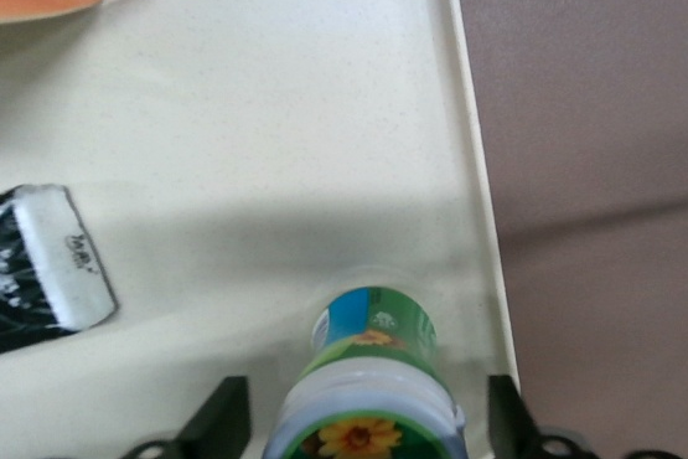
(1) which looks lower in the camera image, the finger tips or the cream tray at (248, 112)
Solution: The finger tips.
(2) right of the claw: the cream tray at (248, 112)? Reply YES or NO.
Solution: NO.
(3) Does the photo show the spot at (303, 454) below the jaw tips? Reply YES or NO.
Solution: YES.
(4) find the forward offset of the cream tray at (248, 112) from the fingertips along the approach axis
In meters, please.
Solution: Around 0.038 meters.
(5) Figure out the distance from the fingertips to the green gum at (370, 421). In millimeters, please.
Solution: Around 41 millimeters.
